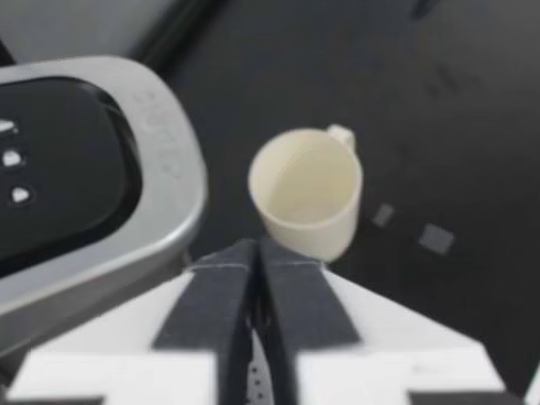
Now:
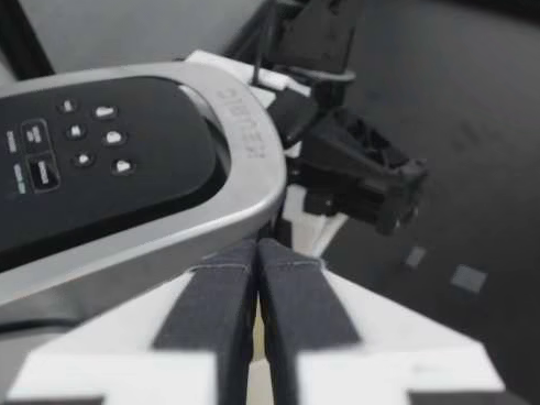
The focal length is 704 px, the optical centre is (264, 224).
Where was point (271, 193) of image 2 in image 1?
[186, 220]
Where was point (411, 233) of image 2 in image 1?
[379, 189]
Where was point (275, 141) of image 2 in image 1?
[195, 156]
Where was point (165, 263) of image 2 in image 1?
[71, 302]
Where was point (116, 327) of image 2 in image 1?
on the gripper
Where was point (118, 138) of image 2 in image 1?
[16, 159]
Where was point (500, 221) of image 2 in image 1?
[473, 177]
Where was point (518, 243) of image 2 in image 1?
[490, 201]
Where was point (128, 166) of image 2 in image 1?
[26, 195]
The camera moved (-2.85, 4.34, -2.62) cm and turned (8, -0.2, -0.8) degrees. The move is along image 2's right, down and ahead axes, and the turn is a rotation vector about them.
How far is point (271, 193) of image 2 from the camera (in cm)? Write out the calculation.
Match in image 1: (186, 220)
Lens distortion: small
Corrected for the turn = (186, 220) rotated by (-8, 0.2, 0.8) degrees = (187, 318)
Shift in y = 318 - 193 = 125 px
Pixels from centre = 318 - 224 = 94 px
Depth = (focal length * move down - pixels from centre * move ahead) / shift = (704 * 4.34 - 94 * (-2.62)) / 125 = (3055.36 - (-246.28)) / 125 = 3301.64 / 125 = 26.4 cm
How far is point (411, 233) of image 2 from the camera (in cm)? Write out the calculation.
Match in image 1: (379, 189)
Lens distortion: small
Corrected for the turn = (379, 189) rotated by (-8, 0.2, 0.8) degrees = (382, 289)
Shift in y = 289 - 233 = 56 px
Pixels from centre = 289 - 224 = 65 px
Depth = (focal length * move down - pixels from centre * move ahead) / shift = (704 * 4.34 - 65 * (-2.62)) / 56 = (3055.36 - (-170.3)) / 56 = 3225.66 / 56 = 57.6 cm
